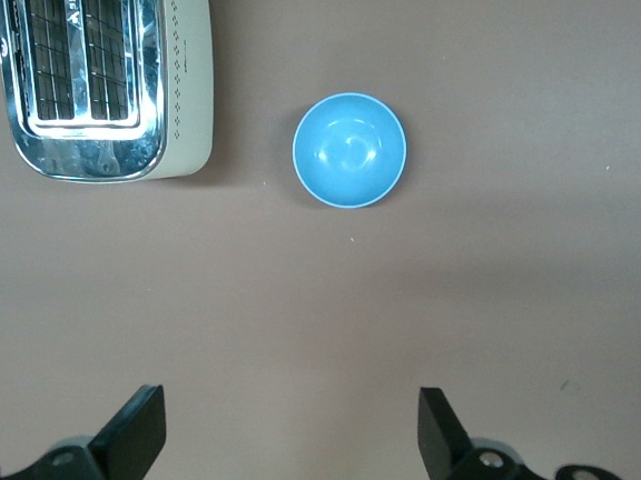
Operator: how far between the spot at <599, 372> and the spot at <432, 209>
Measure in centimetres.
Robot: About 34.0 cm, straight-line.
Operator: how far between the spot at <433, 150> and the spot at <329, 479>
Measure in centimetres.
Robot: About 51.7 cm, straight-line.
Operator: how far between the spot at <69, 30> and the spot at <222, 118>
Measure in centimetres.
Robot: About 20.7 cm, straight-line.
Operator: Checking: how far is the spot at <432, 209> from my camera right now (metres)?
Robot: 0.581 m, roughly.
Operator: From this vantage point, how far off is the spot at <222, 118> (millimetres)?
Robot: Maybe 572 mm.
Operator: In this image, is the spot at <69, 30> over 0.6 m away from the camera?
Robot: no
